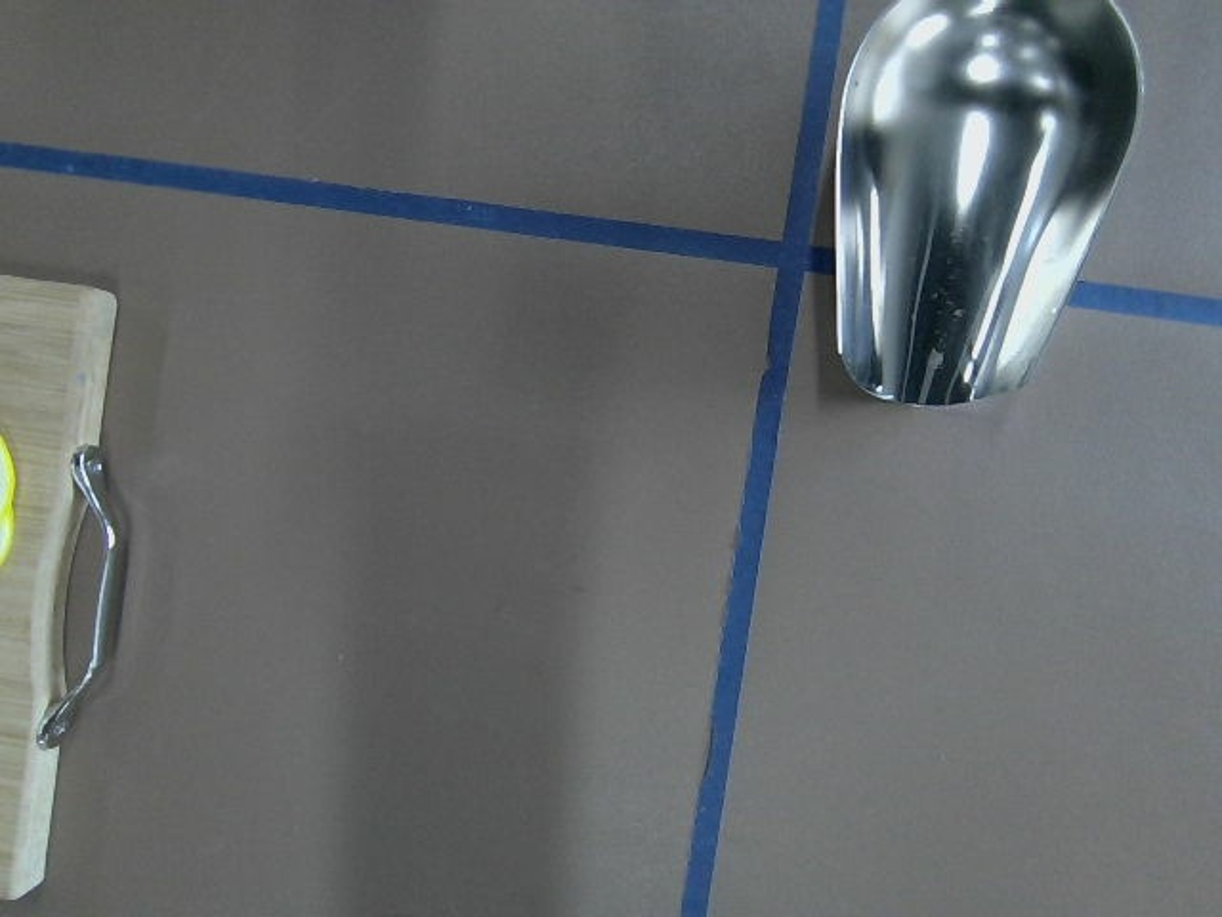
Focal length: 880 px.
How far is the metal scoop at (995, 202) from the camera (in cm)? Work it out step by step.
Physical size ≈ 8.9 cm
Edge pixels: (837, 202), (1106, 202)
Size in pixels = 1106 - 837 = 269 px
Depth = focal length · physical size / size in pixels = 880 · 8.9 / 269 = 29.1 cm
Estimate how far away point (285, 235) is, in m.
0.345
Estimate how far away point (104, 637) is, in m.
0.348
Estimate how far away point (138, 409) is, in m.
0.349
